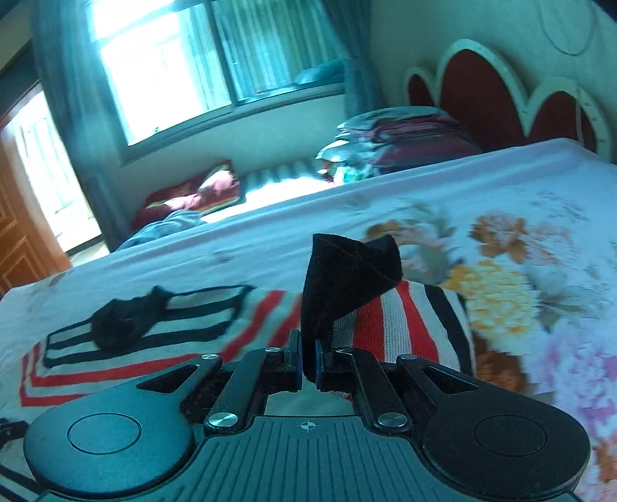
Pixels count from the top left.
| the surface at (231, 128) compared to the white floral sheet at (521, 270), nearer | The white floral sheet at (521, 270) |
| how much farther the surface at (354, 41) is than the surface at (196, 296) | 101.4 cm |
| measured depth of the surface at (397, 48) | 145.1 cm |
| shallower of the surface at (501, 170) and the surface at (541, 239) | The surface at (541, 239) |
| viewer distance to the surface at (243, 257) | 42.6 cm |
